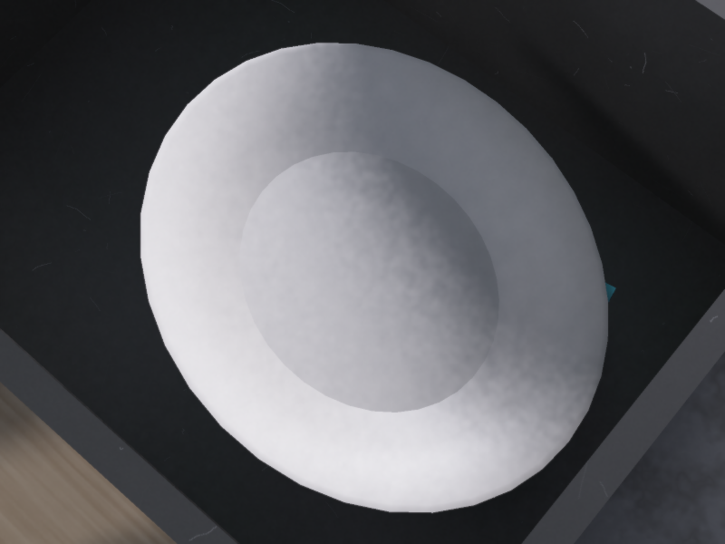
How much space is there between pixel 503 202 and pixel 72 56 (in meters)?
0.268

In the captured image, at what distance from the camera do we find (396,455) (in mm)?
482

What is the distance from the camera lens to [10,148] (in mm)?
650

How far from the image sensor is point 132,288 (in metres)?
0.620

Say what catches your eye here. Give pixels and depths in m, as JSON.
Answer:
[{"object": "plate", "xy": [374, 277], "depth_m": 0.521}]

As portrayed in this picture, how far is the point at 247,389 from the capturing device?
0.467 m

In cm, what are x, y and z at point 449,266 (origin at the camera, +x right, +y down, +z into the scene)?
(3.9, -0.3, 53.8)

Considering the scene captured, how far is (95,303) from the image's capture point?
618 millimetres

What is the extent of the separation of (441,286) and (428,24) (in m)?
0.188

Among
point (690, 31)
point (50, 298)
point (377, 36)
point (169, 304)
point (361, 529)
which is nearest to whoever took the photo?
point (169, 304)

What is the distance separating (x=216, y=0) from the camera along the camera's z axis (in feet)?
2.215

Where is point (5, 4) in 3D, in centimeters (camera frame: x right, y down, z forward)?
(-18.5, -13.8, 62.0)

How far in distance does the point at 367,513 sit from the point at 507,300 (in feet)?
0.415

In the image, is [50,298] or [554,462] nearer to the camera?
[554,462]

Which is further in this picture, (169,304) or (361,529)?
(361,529)

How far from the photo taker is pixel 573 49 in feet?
1.864

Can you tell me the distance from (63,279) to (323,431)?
0.694ft

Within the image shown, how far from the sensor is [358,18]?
0.668 metres
